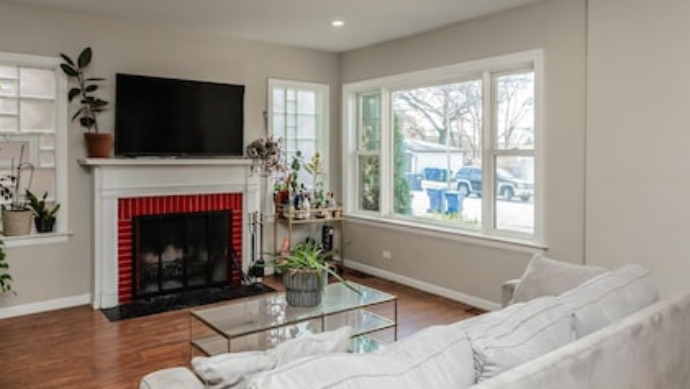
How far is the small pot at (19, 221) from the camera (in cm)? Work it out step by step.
Edges: (2, 222), (33, 222)
True size ≈ 25.2 cm
Size in pixels = 33 − 2 = 31 px
Focal length ≈ 560 px
Depth = focal length × true size / size in pixels = 560 × 25.2 / 31 = 455.2 cm
